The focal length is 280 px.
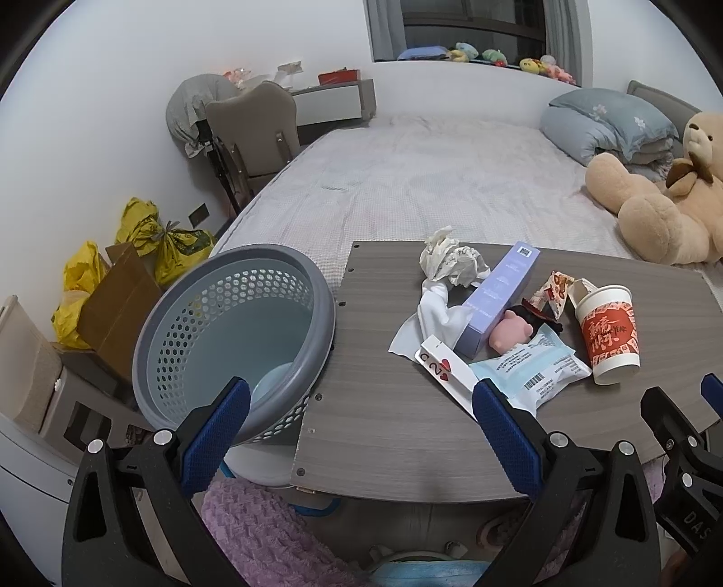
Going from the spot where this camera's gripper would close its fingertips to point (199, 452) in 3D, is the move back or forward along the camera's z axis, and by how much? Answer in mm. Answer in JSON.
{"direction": "back", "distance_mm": 67}

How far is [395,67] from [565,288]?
170.3 cm

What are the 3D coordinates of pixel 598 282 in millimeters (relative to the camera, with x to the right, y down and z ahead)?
(330, -28, 281)

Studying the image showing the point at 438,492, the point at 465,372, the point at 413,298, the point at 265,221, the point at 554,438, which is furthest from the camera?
the point at 265,221

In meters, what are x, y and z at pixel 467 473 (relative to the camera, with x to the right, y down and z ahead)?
(0.083, 0.133, 0.175)

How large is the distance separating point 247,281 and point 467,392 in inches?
13.01

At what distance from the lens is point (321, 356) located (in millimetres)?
240

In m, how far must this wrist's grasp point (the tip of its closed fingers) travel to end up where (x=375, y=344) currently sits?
0.141

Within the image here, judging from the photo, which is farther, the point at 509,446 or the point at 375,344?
the point at 375,344

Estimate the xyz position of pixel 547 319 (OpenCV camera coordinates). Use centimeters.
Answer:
(19.0, 1.8, 23.8)

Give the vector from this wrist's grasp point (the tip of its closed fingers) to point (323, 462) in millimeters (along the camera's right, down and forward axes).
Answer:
(-31, 95, 67)

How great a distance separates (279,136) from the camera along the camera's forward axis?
1.060 meters

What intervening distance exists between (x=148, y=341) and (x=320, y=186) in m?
0.637

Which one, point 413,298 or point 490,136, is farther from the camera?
point 490,136

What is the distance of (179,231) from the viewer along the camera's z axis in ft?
3.603

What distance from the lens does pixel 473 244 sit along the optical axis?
1.162 ft

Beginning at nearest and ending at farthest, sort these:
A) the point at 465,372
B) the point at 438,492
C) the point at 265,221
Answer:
the point at 438,492, the point at 465,372, the point at 265,221

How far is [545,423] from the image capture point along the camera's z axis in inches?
7.38

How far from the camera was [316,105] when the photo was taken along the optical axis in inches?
45.07

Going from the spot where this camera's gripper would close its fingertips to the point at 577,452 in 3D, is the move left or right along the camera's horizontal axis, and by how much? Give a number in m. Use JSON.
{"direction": "right", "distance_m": 0.063}

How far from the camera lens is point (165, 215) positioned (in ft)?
3.849

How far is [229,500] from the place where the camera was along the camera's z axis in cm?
31.0

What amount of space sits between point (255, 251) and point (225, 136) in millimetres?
1167

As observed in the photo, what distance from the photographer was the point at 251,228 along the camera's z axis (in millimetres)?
649

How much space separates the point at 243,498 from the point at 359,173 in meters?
0.868

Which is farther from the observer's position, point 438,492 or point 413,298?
point 413,298

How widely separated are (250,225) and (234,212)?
1.200 m
